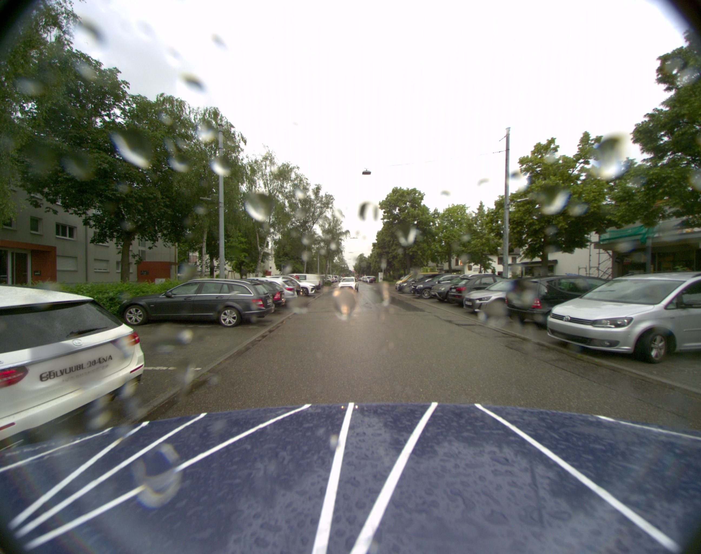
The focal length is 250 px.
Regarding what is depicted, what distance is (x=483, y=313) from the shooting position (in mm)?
9606

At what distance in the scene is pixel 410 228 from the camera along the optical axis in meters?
29.5

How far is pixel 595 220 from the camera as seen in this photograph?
15.7 metres

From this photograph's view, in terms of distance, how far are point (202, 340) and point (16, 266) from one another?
57.5ft

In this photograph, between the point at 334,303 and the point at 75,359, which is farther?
the point at 334,303

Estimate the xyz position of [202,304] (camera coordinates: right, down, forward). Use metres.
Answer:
(-4.45, 0.75, 7.35)

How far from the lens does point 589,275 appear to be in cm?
2473

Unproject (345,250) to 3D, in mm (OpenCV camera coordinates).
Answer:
(-1196, -5644, 47899)

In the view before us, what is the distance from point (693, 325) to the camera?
443 centimetres

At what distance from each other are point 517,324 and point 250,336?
8652mm

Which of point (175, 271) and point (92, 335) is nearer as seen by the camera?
point (92, 335)

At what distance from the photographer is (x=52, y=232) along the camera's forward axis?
19261 mm

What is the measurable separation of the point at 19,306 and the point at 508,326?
1068cm

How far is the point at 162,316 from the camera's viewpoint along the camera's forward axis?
23.9 feet

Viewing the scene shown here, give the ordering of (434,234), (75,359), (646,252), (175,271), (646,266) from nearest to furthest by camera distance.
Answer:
(75,359), (646,266), (646,252), (434,234), (175,271)

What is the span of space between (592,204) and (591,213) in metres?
1.91

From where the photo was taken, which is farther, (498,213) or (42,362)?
(498,213)

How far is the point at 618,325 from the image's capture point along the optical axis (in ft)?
14.9

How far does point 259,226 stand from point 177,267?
49.5 ft

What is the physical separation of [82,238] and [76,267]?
2.69 meters

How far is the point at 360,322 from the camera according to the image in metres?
8.99

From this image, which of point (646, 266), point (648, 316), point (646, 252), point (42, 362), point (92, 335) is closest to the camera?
point (42, 362)

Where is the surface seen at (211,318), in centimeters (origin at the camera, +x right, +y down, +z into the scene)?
(-420, 116, 738)
